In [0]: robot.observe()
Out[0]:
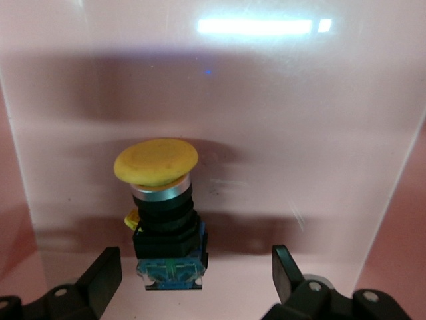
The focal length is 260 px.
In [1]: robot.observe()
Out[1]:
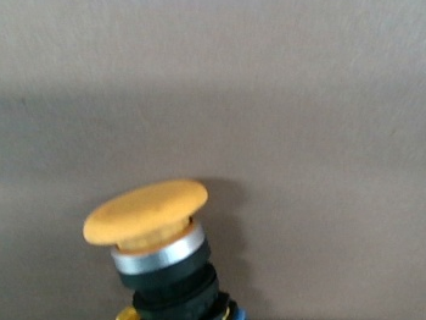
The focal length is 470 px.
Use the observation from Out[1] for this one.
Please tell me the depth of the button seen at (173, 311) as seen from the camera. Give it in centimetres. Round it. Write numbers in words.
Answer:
Thirteen centimetres.
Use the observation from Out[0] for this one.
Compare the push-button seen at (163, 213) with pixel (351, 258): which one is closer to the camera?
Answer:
The push-button seen at (163, 213).
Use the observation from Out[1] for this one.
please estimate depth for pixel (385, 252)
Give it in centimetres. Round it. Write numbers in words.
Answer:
Fifteen centimetres.
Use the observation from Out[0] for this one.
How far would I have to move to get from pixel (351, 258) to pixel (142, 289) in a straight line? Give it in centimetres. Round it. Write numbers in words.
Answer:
Fourteen centimetres.
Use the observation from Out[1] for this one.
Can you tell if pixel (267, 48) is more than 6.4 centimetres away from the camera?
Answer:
Yes.
